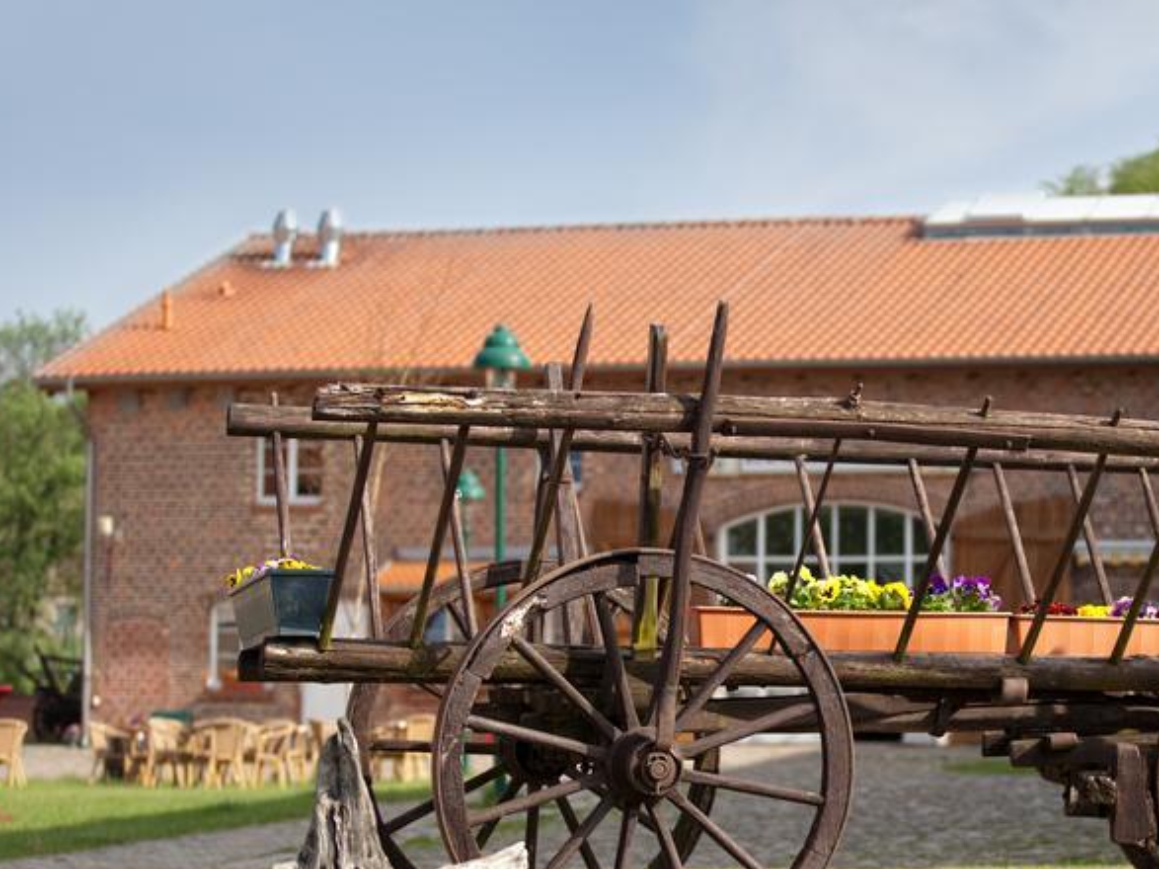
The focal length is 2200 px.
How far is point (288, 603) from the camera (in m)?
7.379
